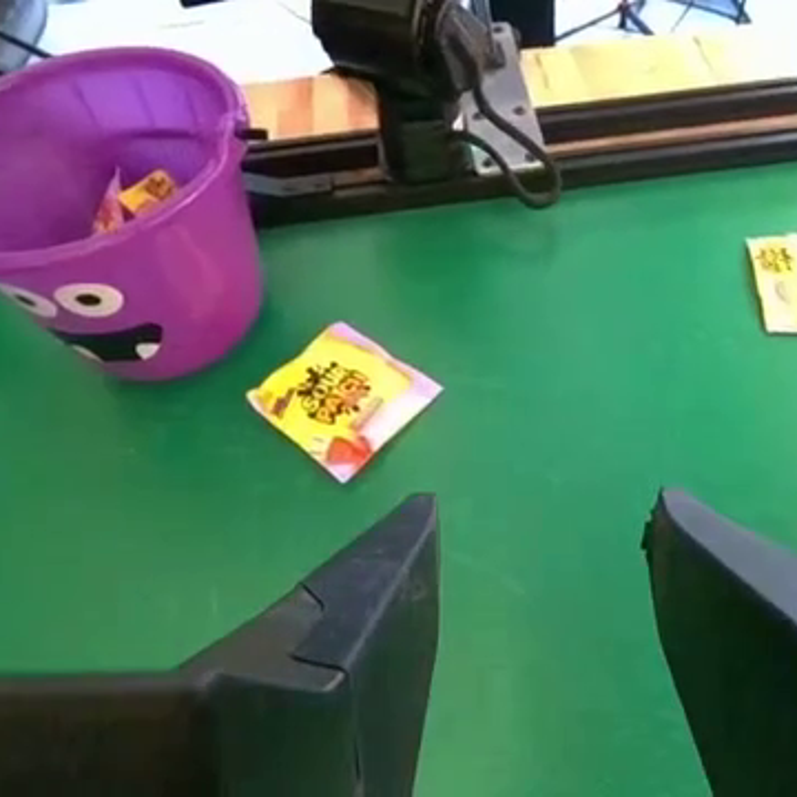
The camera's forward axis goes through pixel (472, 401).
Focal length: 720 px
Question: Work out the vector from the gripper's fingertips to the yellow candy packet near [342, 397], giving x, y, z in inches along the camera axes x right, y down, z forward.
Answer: (-3.5, -0.8, 11.7)

